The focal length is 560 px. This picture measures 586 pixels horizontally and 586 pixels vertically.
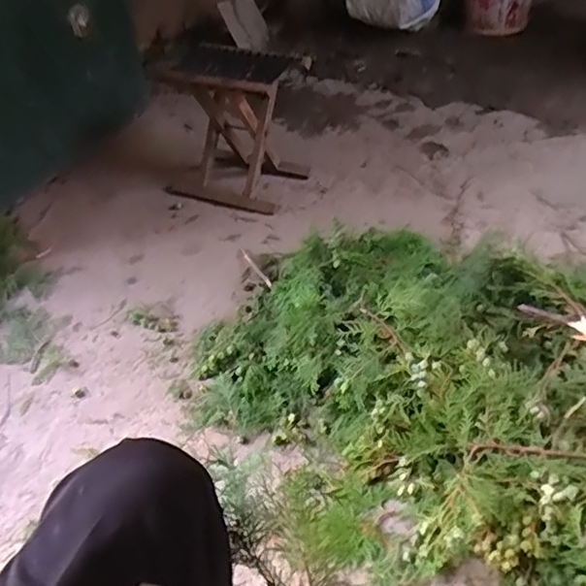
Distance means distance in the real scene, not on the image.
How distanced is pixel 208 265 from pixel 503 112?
3.433 feet

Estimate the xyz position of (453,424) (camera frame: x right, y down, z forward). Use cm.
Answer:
(22.1, 18.1, 76.6)

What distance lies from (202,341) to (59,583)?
747 millimetres

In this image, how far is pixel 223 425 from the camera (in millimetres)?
949

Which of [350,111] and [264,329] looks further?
[350,111]

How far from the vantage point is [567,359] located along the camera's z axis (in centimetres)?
86.3

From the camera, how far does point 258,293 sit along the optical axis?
1167 mm

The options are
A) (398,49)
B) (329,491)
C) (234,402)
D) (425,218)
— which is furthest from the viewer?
(398,49)

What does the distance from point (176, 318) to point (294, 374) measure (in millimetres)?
333

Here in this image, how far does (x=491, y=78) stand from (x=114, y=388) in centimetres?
151.2

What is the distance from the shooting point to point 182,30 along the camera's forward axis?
1998mm

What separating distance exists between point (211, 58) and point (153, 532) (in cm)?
122.9

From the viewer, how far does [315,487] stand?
386mm

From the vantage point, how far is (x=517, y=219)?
1281mm

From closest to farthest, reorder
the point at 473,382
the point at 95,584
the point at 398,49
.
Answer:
the point at 95,584
the point at 473,382
the point at 398,49

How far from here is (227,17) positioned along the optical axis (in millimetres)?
2011

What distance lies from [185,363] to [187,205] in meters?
0.529

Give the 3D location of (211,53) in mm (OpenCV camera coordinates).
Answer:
(-200, -582, 1355)

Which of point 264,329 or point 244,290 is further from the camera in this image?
point 244,290

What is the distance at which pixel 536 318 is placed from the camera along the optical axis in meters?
0.864

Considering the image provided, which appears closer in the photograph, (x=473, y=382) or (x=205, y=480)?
(x=205, y=480)

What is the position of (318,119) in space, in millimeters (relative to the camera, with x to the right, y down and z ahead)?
(80, -540, 1735)

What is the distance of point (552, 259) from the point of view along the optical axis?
115.3 cm
